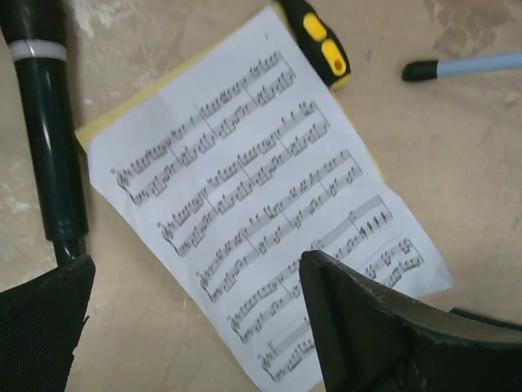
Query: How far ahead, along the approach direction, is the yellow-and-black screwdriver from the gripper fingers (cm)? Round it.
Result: 20
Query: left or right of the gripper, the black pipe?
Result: left
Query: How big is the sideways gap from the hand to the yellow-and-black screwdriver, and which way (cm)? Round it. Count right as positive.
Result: +9
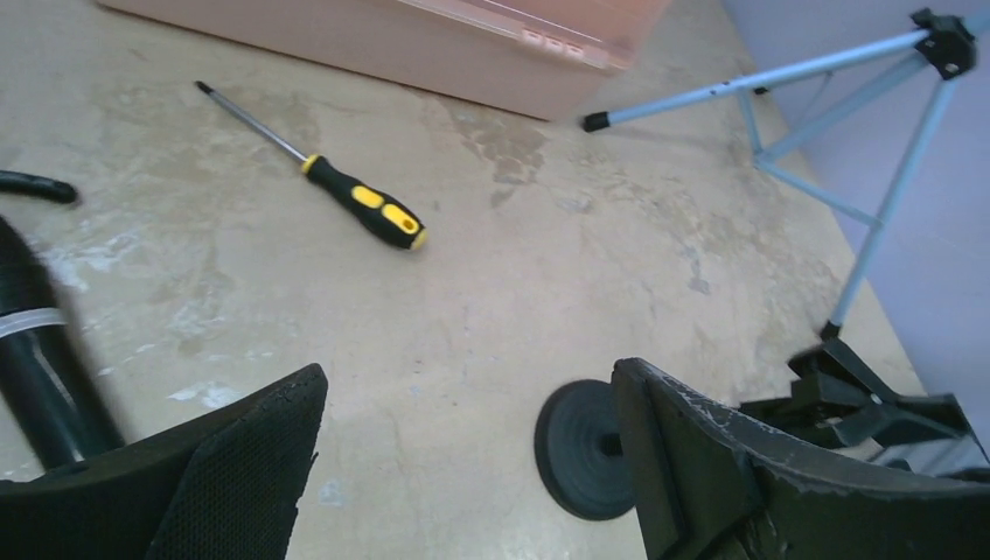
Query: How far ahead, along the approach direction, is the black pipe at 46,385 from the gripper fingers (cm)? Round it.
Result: 5
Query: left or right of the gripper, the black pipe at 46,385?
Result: left
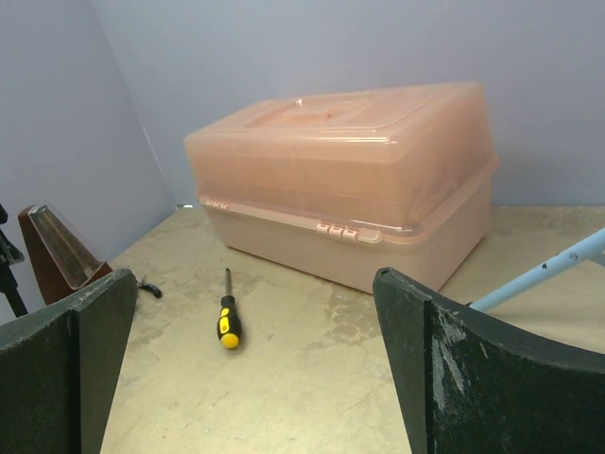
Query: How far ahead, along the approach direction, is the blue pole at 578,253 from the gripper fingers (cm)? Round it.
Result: 10
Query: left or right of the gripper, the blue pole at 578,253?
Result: right
